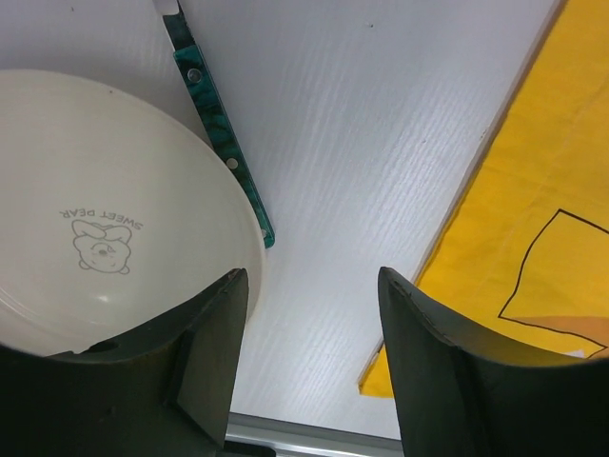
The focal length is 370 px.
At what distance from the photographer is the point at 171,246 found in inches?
9.01

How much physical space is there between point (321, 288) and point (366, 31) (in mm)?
155

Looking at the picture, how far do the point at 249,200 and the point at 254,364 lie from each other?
141 mm

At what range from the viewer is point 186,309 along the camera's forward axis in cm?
9.9

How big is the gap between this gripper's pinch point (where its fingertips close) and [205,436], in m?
0.071

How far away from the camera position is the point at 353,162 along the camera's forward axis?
0.209 metres

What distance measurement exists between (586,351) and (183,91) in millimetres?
348

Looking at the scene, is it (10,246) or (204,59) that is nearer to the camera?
(204,59)

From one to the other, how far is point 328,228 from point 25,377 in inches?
7.67

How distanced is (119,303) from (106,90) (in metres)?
0.144

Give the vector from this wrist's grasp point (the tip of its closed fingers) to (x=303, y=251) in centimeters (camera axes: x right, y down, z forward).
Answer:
(-0.5, -0.5, 8.8)

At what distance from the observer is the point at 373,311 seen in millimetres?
264

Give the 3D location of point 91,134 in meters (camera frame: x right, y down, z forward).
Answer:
(-0.112, -0.048, 0.189)

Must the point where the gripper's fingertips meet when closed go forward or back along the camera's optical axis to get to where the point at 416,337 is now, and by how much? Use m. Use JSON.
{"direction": "back", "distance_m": 0.057}

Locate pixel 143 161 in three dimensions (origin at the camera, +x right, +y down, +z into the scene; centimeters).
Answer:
(-8.9, -3.6, 19.9)

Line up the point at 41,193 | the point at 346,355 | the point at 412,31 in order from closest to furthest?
the point at 412,31 → the point at 41,193 → the point at 346,355

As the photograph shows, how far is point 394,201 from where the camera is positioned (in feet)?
0.730

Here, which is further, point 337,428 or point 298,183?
point 337,428

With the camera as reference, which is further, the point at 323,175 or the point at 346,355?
the point at 346,355

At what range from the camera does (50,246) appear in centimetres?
22.3

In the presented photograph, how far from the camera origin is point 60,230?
8.56 inches

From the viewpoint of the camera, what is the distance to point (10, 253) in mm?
226

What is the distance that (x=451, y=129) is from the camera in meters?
0.203

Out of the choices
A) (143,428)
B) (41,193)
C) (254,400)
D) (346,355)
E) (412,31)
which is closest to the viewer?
(143,428)

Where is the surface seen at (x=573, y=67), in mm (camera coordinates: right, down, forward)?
(136, -83, 189)

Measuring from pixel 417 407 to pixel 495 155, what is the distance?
16.6 centimetres

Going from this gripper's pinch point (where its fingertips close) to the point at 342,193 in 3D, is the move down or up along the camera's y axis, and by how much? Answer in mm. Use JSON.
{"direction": "up", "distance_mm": 40}
